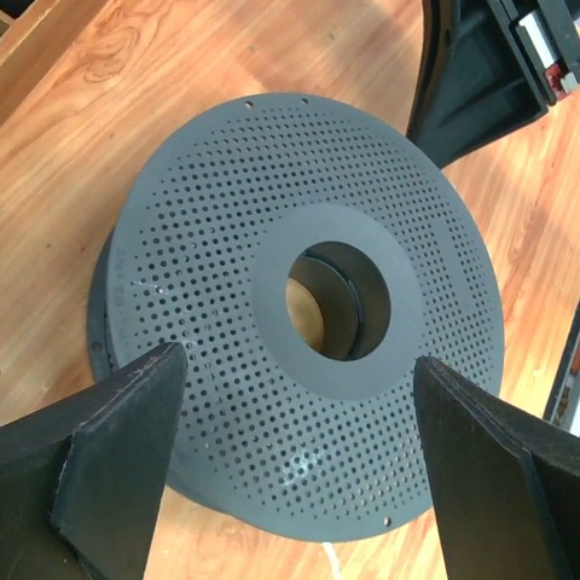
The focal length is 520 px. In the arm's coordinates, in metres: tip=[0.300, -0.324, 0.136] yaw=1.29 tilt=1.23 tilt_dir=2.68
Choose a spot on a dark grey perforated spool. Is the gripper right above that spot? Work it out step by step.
Dark grey perforated spool: pixel (285, 174)
Where the gripper would land: (232, 385)
Error right in the image ~ 0.017 m
Error up in the image ~ 0.095 m
Image right, in the arm's axes = (cos(yaw), sin(yaw)) = (cos(1.29), sin(1.29)) = (0.277, 0.961)
Image up, in the arm's axes = (-sin(yaw), cos(yaw)) = (-0.961, 0.277)
Move = error right * image right + error up * image up = 0.017 * (0.277, 0.961) + 0.095 * (-0.961, 0.277) = (-0.087, 0.043) m
Goal = tip + move = (0.300, -0.324) + (-0.087, 0.043) = (0.213, -0.281) m
Length of the move = sqrt((-0.087)**2 + 0.043**2) = 0.097 m
Lined up (within 0.02 m)? 0.097 >= 0.02, so no
